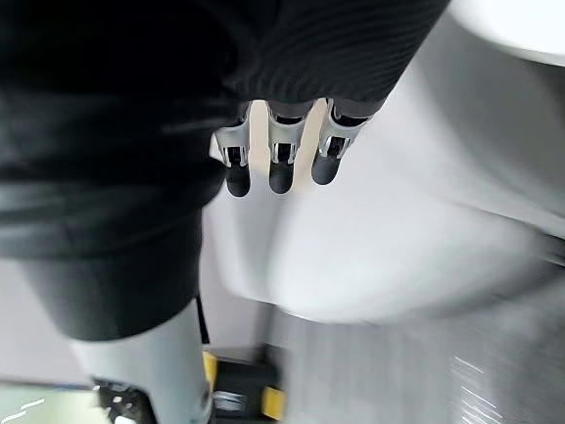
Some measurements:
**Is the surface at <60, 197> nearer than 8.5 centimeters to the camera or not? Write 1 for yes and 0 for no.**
1

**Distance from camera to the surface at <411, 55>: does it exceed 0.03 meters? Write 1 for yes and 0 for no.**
1

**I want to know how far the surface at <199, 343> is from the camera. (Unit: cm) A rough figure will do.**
Somewhere near 11 centimeters.

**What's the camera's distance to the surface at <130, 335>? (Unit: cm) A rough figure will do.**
About 6 centimeters from the camera.

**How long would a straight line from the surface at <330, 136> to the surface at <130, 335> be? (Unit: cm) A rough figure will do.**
I'd say 9 centimeters.

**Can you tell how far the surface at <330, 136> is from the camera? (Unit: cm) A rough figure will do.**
Around 11 centimeters.

